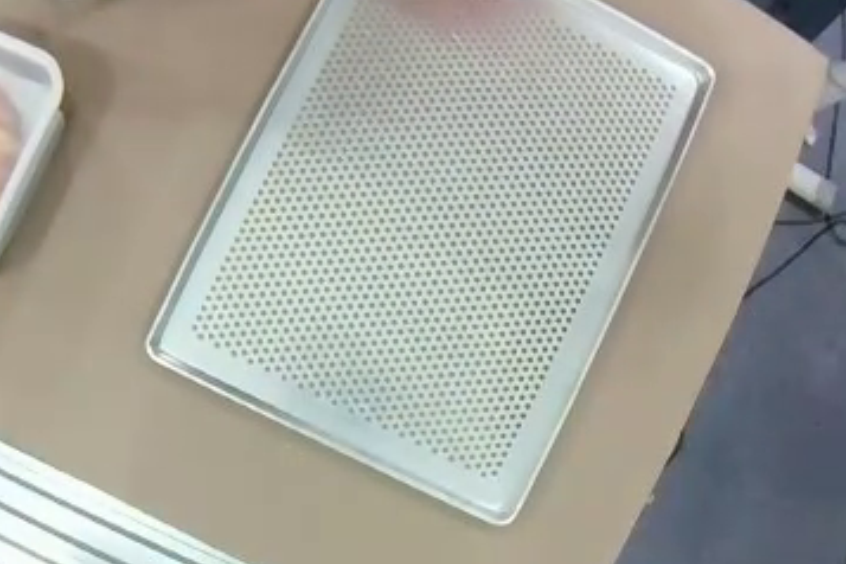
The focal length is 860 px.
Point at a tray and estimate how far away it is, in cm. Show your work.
Pixel: (408, 268)
Endpoints: (254, 120), (619, 297)
Size in pixels = sqrt((619 - 254)**2 + (297 - 120)**2) = 406 px
Real size ~ 30.9 cm
Depth = focal length * real size / size in pixels = 860 * 30.9 / 406 = 65.5 cm
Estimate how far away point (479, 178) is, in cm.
63.7
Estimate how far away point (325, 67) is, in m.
0.63
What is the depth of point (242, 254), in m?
0.63
